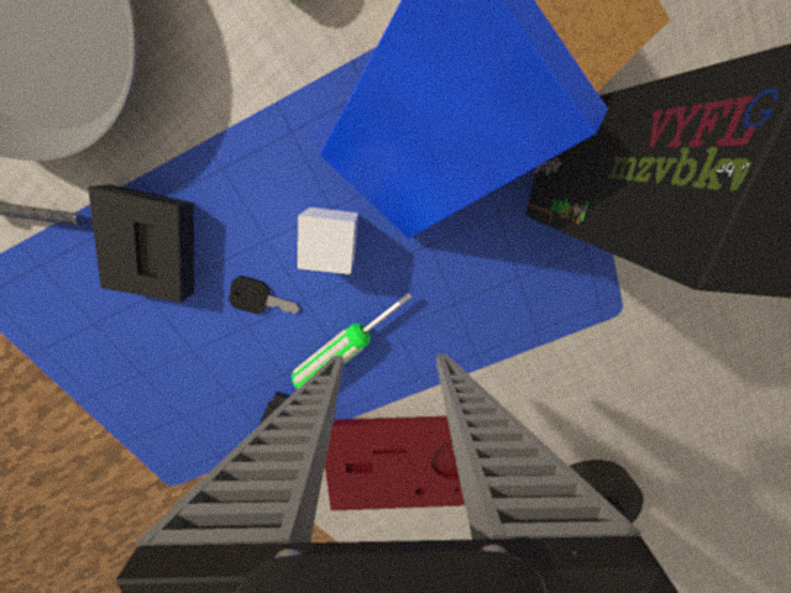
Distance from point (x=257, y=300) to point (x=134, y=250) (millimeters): 76
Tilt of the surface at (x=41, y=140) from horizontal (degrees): 51
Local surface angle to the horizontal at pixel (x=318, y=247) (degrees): 0
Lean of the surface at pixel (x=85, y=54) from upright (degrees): 90
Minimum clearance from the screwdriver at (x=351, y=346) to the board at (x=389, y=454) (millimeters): 41
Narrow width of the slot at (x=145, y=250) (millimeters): 12
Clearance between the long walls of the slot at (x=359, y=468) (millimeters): 13
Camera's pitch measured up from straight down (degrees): 23
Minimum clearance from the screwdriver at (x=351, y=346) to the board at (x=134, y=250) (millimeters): 87
